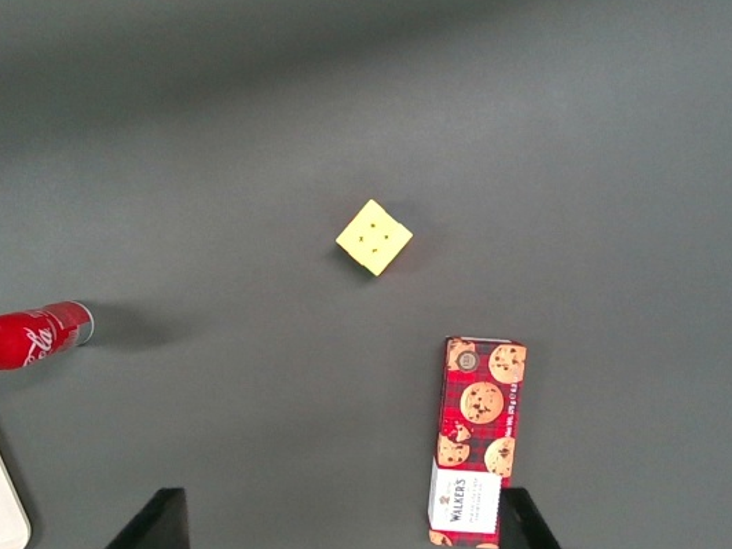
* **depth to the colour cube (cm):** 54
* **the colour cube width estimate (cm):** 6
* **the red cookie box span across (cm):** 9
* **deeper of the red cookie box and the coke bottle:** red cookie box
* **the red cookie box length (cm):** 24
